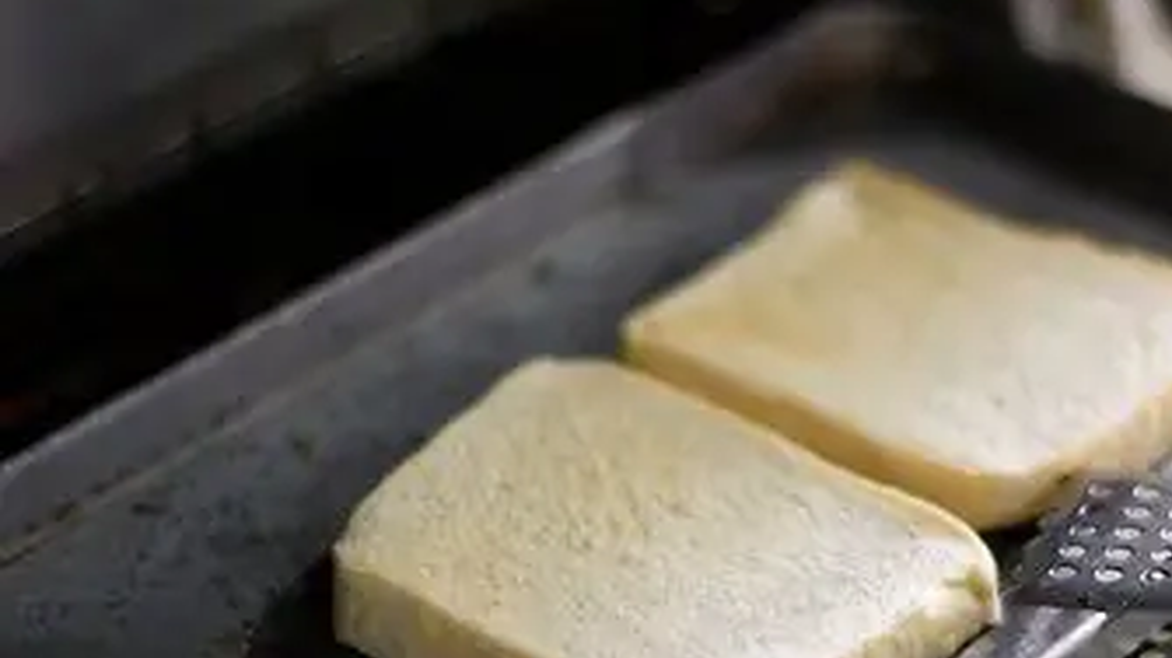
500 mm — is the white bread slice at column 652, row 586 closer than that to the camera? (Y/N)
N
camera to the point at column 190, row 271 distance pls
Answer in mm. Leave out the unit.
1065
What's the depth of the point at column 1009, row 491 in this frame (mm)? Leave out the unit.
998
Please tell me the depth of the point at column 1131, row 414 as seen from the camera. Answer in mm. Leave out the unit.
1020
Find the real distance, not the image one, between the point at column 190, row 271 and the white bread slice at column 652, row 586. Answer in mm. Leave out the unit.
167
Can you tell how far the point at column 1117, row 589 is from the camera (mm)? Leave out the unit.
951
